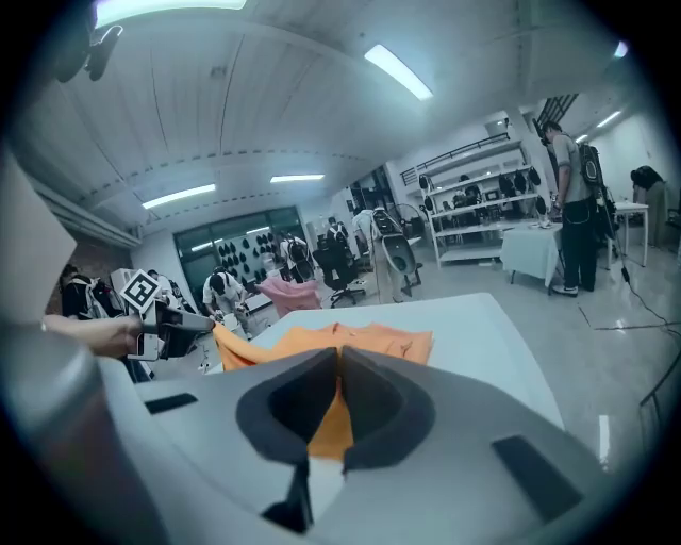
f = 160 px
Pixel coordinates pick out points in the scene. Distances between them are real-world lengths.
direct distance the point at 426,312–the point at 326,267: 2.118 metres
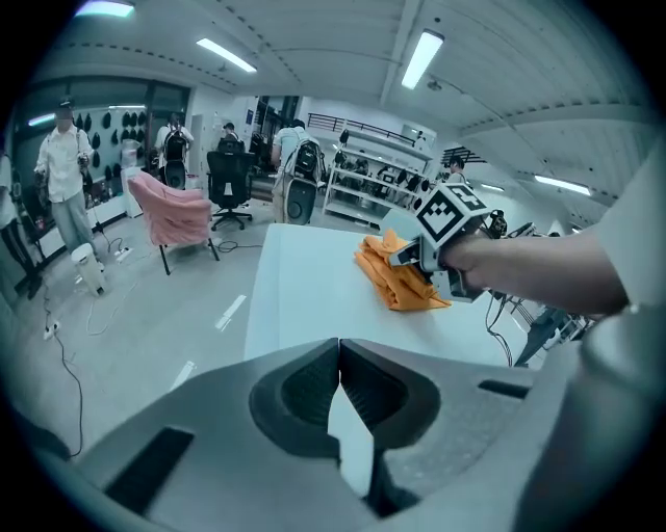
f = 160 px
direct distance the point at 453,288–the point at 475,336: 0.204 metres
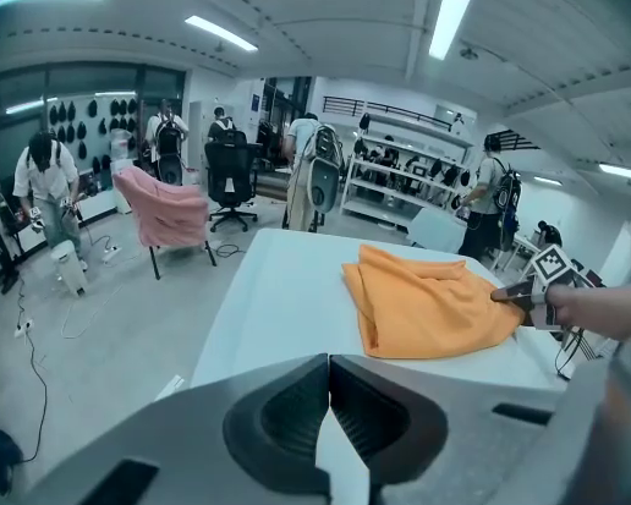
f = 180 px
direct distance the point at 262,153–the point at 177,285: 5.170 metres
